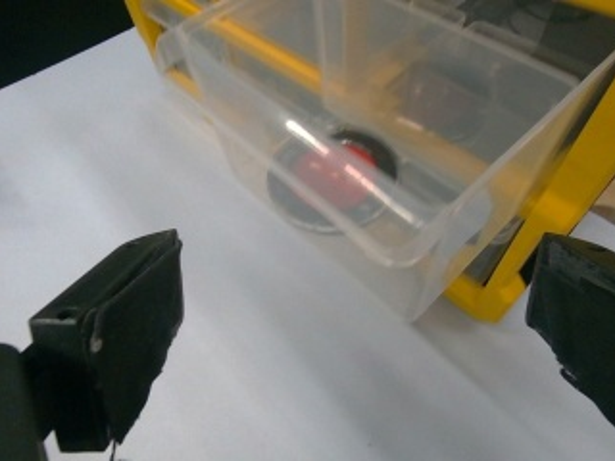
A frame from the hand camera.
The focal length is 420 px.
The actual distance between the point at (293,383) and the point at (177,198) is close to 18.8 cm.
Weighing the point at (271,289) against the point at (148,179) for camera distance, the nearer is the point at (271,289).
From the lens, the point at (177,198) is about 36.2 cm away.
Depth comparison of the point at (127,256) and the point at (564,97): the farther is the point at (564,97).
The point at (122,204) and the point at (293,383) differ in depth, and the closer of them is the point at (293,383).
